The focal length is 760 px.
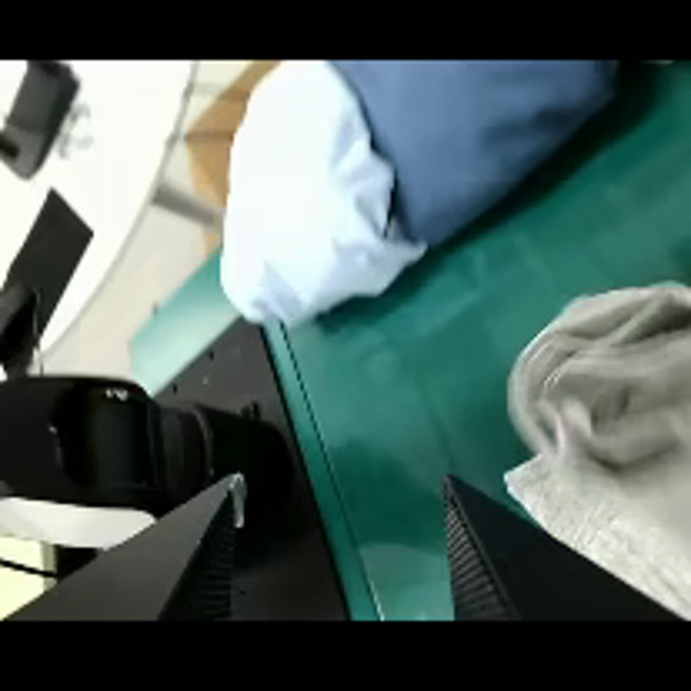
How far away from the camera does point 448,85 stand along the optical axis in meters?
0.372

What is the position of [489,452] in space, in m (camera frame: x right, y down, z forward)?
(0.073, 0.054, 0.392)

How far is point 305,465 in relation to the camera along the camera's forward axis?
484 mm

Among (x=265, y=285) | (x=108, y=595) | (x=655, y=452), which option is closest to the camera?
(x=108, y=595)

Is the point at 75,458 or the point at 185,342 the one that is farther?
the point at 185,342

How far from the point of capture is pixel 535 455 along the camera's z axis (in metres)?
0.370

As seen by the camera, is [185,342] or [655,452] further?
[185,342]

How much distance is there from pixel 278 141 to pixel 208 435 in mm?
167

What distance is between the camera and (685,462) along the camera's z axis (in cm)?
31.8

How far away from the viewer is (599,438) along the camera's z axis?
0.337m

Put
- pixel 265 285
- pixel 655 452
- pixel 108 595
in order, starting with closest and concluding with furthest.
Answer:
1. pixel 108 595
2. pixel 655 452
3. pixel 265 285

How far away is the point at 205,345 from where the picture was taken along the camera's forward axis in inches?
23.41

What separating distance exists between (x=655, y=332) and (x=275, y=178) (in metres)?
0.216

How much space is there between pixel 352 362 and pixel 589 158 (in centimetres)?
17.6

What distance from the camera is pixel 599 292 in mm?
374

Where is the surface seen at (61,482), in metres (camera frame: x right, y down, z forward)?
(-0.130, 0.063, 0.342)

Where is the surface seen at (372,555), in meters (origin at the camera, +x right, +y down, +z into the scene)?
(0.015, 0.119, 0.428)

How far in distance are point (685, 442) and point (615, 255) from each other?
99 mm

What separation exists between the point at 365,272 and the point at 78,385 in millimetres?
170

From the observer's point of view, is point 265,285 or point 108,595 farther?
point 265,285

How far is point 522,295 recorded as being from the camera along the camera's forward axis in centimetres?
40.3

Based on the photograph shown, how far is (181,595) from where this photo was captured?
0.394 feet

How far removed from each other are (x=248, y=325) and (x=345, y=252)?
0.157m
